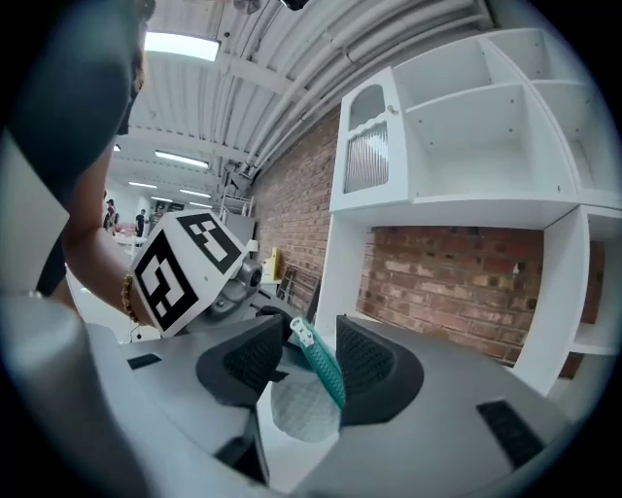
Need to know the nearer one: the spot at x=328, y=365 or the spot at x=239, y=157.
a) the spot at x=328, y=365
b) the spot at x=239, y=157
a)
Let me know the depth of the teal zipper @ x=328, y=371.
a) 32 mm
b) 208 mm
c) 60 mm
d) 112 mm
d)
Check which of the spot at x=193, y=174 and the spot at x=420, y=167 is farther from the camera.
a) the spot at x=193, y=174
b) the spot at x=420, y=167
a)
